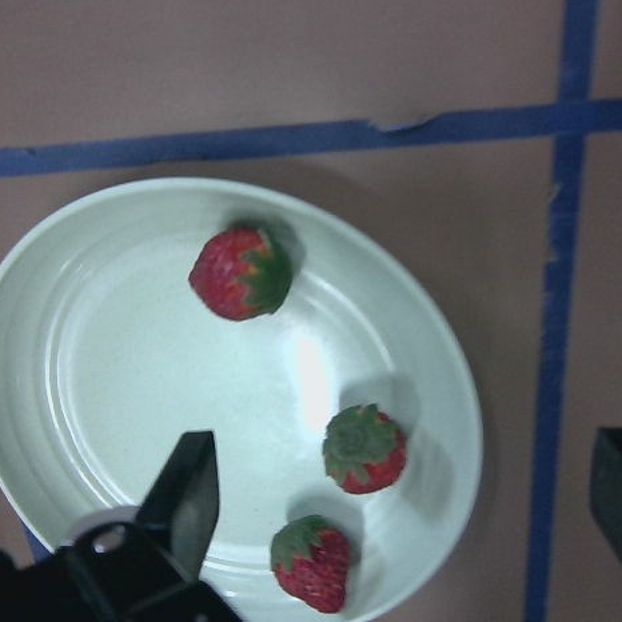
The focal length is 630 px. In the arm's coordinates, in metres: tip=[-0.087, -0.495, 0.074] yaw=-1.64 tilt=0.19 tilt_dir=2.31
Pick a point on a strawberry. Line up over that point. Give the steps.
Strawberry: at (366, 442)
Spot straight below the gripper: (418, 349)
Offset right in the picture: about -0.018 m
Offset up in the picture: about -0.032 m
Picture right, in the arm's axes = (cos(yaw), sin(yaw)) = (cos(-1.64), sin(-1.64)) = (-0.069, -0.998)
Picture up, in the arm's axes = (-sin(yaw), cos(yaw)) = (0.998, -0.069)
Move = offset right * picture right + offset up * picture up = -0.018 * (-0.069, -0.998) + (-0.032) * (0.998, -0.069) = (-0.031, 0.020) m
Goal = tip + move = (-0.087, -0.495) + (-0.031, 0.020) = (-0.118, -0.475) m
Length of the move = sqrt((-0.031)^2 + 0.020^2) = 0.037 m
Lined up already (within 0.02 m)? 0.037 >= 0.02, so no
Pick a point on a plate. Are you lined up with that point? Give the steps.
Plate: at (102, 361)
Spot straight below the gripper: (418, 349)
Offset right in the picture: about -0.126 m
Offset up in the picture: about -0.014 m
Picture right, in the arm's axes = (cos(yaw), sin(yaw)) = (cos(-1.64), sin(-1.64)) = (-0.069, -0.998)
Picture up, in the arm's axes = (-sin(yaw), cos(yaw)) = (0.998, -0.069)
Move = offset right * picture right + offset up * picture up = -0.126 * (-0.069, -0.998) + (-0.014) * (0.998, -0.069) = (-0.005, 0.127) m
Goal = tip + move = (-0.087, -0.495) + (-0.005, 0.127) = (-0.092, -0.368) m
Length of the move = sqrt((-0.005)^2 + 0.127^2) = 0.127 m
Lined up (within 0.02 m)? 0.127 >= 0.02, so no
